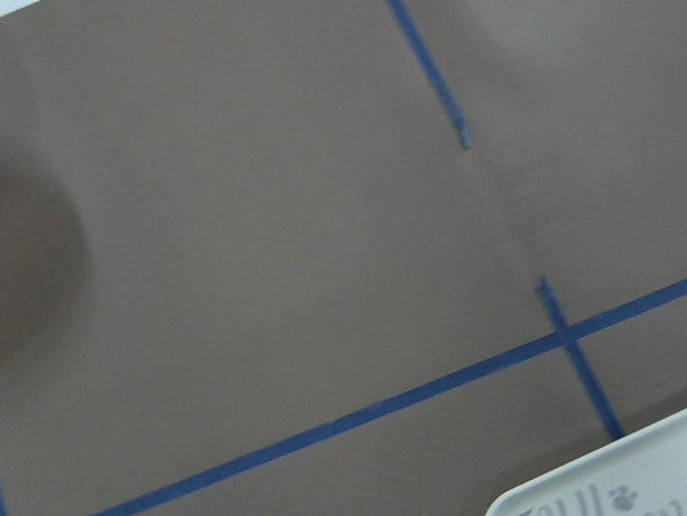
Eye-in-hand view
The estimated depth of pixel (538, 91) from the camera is 43 cm.
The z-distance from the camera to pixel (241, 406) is 40 cm.
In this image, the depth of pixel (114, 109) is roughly 46 cm.
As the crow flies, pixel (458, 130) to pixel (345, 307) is 15 cm.
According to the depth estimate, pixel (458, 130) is 43 cm from the camera.
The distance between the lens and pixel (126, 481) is 40 cm.
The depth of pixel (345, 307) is 41 cm.
